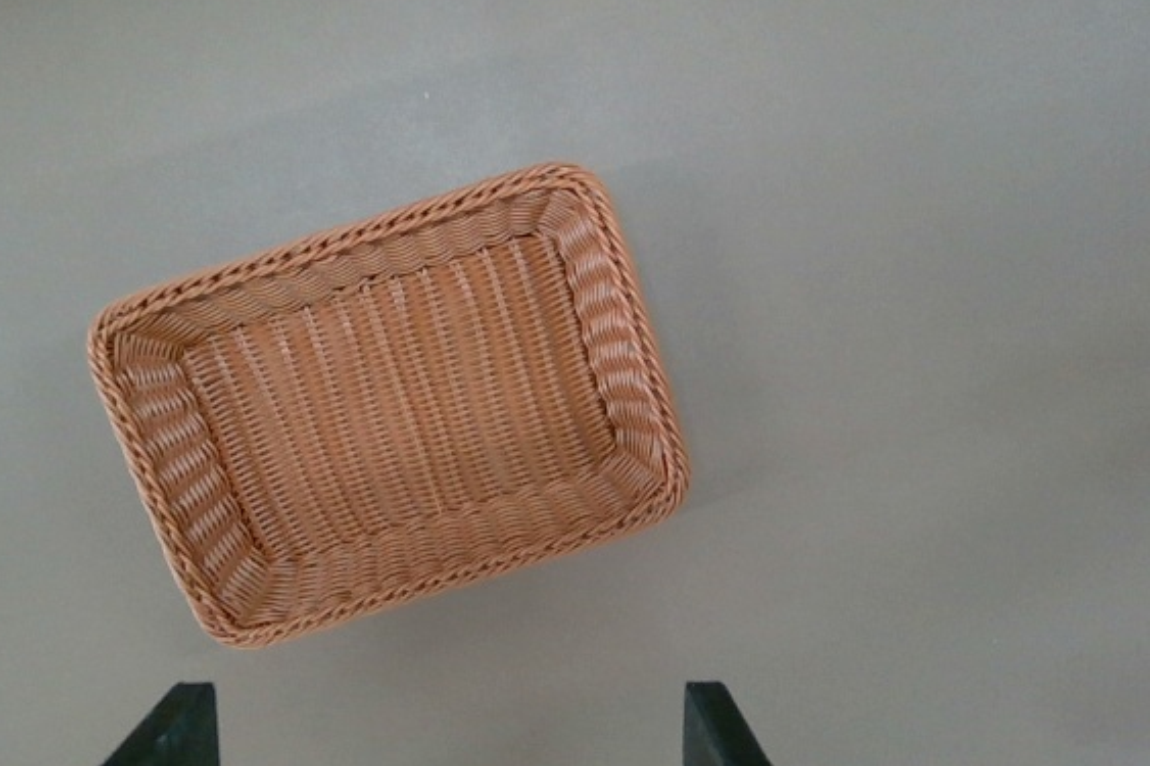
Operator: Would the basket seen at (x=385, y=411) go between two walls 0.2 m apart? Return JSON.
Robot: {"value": false}
